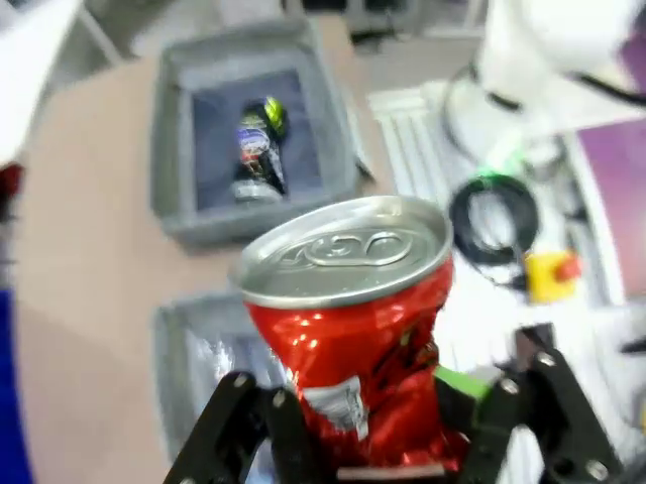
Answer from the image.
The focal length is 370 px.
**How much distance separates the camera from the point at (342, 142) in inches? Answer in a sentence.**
The camera is 14.9 in from the point at (342, 142).

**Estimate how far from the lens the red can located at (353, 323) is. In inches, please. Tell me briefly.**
3.5 in or so.

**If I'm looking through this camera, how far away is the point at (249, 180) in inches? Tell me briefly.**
Close to 15.1 in.

